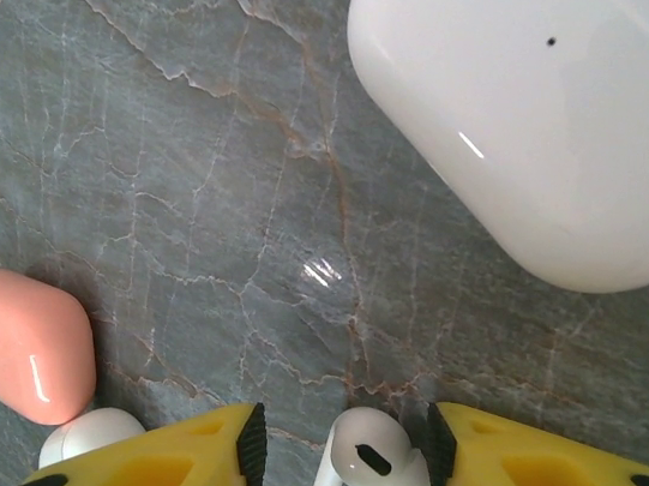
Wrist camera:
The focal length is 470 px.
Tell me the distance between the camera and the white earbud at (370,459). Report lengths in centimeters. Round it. about 9 centimetres
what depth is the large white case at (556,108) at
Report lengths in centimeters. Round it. about 5 centimetres
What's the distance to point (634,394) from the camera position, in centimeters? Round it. about 7 centimetres
